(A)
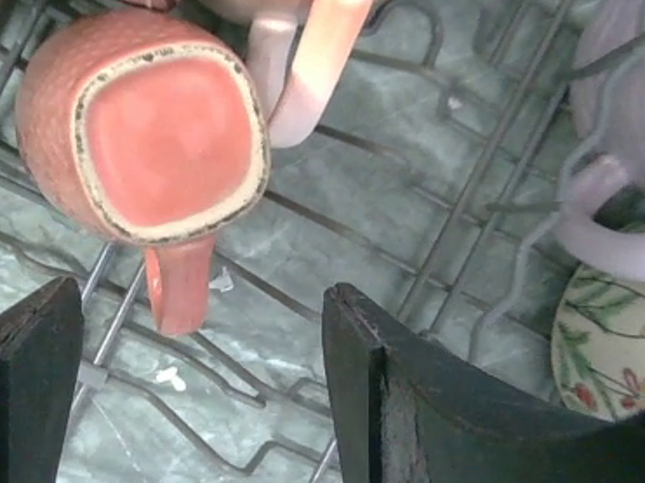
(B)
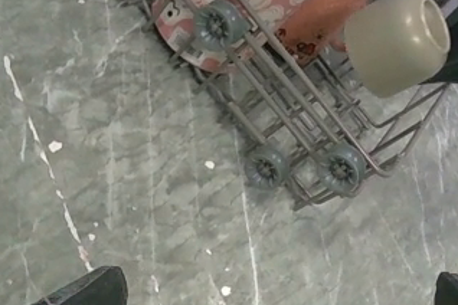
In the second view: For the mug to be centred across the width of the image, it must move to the left.
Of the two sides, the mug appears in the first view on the left.
